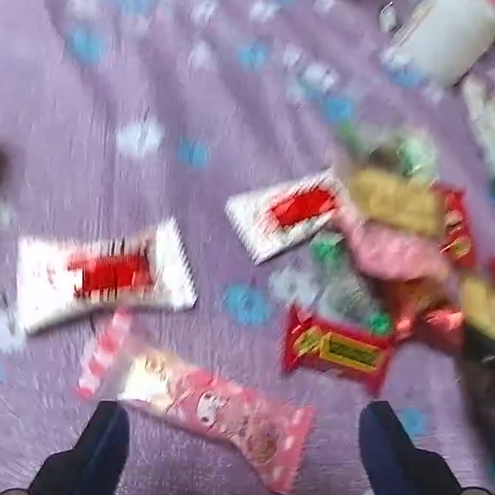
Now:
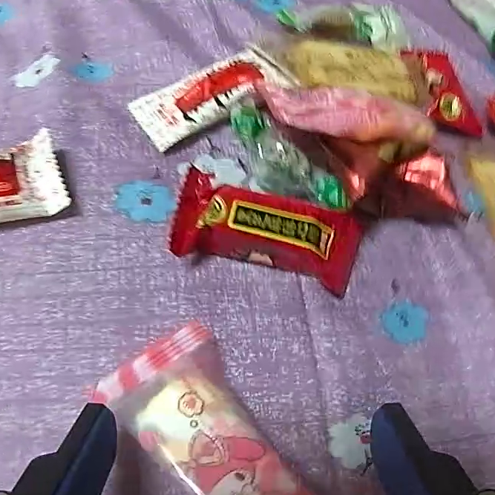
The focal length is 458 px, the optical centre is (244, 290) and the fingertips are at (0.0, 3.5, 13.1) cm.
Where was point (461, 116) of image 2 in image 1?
[466, 254]
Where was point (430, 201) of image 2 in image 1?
[442, 338]
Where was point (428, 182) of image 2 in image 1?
[442, 327]
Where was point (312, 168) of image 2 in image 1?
[370, 300]
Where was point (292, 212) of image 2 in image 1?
[360, 341]
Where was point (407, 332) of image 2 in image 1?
[414, 428]
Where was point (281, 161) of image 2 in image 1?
[348, 288]
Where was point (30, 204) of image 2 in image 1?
[159, 297]
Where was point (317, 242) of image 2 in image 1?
[370, 363]
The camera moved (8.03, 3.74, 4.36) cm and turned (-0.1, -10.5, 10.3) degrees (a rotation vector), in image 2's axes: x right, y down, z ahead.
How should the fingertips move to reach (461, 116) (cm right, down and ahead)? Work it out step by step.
Match in image 1: (466, 254)
Lens distortion: large, but it mostly cancels out here
Corrected for the turn = (466, 254) rotated by (0.1, 10.5, -10.3) degrees = (569, 197)
Disparity in x = 569 − 461 = 108 px
Pixels from centre = 569 − 244 = 325 px
Depth = (focal length × move right − pixels from centre × move ahead) / disparity = (458 × 8.03 − 325 × 4.36) / 108 = (3677.74 − 1417) / 108 = 2260.74 / 108 = 20.9 cm
Right of the camera ≈ 11.4 cm
Down from the camera ≈ -9.2 cm
From the fingertips = (right, down, depth) − fingertips = (11.4, -9.2, 20.9) − (0.0, 3.5, 13.1) = (11.4, -12.7, 7.8) cm
Is that point where the fingertips would close? no
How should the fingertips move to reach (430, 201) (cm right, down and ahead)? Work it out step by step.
Match in image 1: (442, 338)
Lens distortion: too large to triangulate
Depth by eye ≈ 16.8 cm
Right of the camera ≈ 7.3 cm
Down from the camera ≈ -3.5 cm
From the fingertips = (right, down, depth) − fingertips = (7.3, -3.5, 16.8) − (0.0, 3.5, 13.1) = (7.3, -7.0, 3.7) cm
Is that point where the fingertips would close? no
